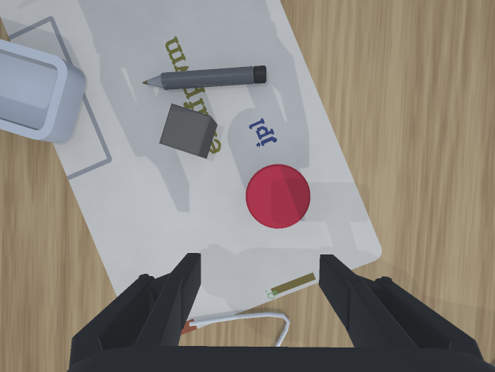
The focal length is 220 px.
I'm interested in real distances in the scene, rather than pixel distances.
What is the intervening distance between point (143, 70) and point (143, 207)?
4.35 inches

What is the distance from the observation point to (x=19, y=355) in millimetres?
194

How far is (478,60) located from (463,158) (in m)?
0.07

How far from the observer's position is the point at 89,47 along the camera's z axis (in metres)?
0.18

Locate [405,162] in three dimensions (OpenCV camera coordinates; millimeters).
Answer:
(122, -18, 174)

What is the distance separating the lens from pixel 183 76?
6.50 inches

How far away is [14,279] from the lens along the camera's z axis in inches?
7.51

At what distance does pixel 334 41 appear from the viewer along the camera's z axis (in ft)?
0.56

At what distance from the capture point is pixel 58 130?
170 mm

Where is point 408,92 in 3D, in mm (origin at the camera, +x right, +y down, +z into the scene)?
(124, -72, 171)

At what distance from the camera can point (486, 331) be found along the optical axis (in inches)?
6.97

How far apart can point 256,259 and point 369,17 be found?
0.21 meters

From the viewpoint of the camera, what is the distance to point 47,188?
18.6 centimetres

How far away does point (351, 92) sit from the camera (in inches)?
6.81

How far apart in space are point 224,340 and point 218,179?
5.16 inches

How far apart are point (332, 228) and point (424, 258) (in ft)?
0.24

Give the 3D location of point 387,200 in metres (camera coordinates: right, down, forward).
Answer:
(0.109, 0.011, 0.176)
